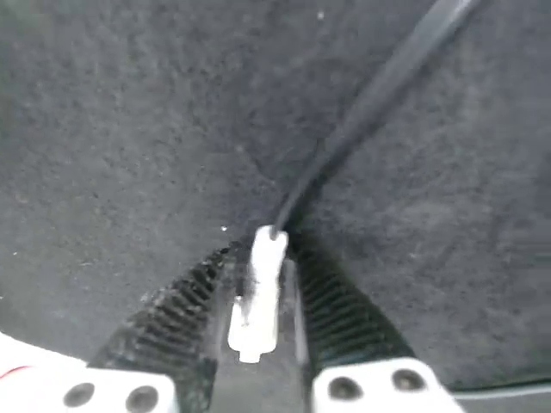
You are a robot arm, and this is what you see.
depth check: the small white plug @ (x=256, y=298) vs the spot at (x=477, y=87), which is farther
the small white plug @ (x=256, y=298)
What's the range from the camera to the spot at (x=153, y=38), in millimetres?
83 mm
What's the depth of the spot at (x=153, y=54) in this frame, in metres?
0.086 m
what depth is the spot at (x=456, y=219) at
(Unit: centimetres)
9.6 cm
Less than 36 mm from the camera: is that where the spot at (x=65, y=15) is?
no
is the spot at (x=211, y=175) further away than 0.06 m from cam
yes
